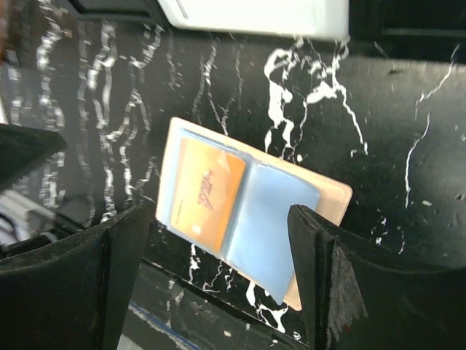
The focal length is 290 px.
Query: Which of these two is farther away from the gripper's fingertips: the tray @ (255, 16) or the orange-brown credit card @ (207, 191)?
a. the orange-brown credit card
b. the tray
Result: b.
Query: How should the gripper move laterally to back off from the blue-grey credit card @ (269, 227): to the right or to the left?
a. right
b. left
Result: b.
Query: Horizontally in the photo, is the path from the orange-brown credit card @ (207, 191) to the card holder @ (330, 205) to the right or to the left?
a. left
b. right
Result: b.
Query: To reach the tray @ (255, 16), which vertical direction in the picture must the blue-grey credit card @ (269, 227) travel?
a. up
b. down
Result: a.
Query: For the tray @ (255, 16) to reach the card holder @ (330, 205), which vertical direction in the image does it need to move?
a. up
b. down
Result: b.
